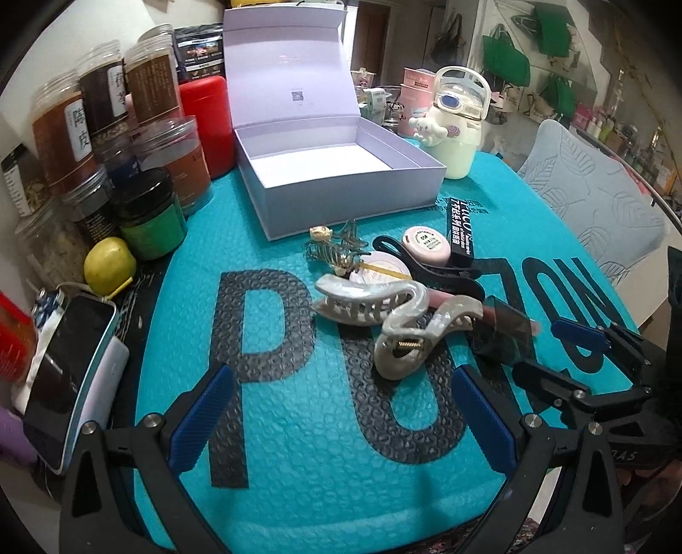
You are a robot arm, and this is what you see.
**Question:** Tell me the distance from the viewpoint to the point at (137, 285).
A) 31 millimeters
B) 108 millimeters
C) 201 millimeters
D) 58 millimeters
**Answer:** C

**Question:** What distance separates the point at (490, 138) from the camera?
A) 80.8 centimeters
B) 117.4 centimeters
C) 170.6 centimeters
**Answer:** C

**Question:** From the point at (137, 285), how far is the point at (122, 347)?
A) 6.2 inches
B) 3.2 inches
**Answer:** B

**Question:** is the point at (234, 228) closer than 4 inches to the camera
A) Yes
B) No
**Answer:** B

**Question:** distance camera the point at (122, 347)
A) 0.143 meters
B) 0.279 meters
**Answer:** A

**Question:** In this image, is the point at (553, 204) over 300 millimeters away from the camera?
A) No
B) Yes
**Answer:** B

